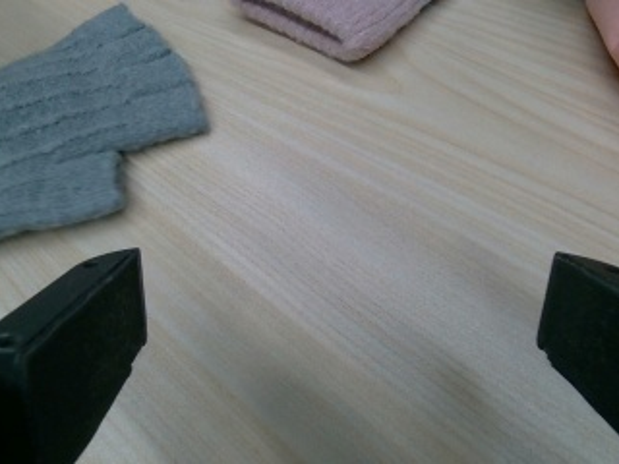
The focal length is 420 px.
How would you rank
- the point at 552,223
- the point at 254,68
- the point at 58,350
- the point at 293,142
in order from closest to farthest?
the point at 58,350 → the point at 552,223 → the point at 293,142 → the point at 254,68

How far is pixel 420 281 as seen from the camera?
0.446 ft

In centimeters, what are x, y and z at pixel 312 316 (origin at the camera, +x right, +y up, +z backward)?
(0.1, -2.6, -13.2)

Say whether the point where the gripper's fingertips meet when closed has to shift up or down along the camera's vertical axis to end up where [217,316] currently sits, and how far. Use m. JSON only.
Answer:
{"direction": "down", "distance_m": 0.020}

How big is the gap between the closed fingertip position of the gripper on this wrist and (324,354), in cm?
3.3

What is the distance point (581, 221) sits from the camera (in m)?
0.14

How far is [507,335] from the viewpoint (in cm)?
12.6

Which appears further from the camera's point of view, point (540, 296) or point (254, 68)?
point (254, 68)

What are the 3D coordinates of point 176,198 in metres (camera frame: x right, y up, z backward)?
(-0.050, 0.013, -0.156)

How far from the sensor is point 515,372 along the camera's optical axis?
0.12 meters

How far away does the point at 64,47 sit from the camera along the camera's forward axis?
0.625 feet

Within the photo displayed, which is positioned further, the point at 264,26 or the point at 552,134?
the point at 264,26

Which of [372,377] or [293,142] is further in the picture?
[293,142]

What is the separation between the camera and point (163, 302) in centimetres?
13.6

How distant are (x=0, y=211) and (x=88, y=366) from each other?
0.388ft

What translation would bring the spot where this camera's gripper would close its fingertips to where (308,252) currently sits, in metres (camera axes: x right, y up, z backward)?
(-0.006, 0.000, -0.030)

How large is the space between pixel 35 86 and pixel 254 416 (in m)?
0.17

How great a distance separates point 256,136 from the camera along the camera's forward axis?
0.554 ft

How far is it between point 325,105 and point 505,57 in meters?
0.08

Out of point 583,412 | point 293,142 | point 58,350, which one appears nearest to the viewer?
point 58,350

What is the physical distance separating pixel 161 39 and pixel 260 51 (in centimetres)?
4.5

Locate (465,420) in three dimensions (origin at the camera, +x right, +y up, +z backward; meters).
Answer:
(0.042, -0.052, -0.115)

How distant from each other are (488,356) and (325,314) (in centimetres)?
4.9

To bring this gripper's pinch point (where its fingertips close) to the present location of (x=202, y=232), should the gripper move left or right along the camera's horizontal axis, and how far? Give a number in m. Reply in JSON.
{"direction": "left", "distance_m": 0.044}

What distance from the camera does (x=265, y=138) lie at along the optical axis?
0.552 feet

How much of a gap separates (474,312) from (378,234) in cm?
3.9

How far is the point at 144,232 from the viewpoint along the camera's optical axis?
14.9cm
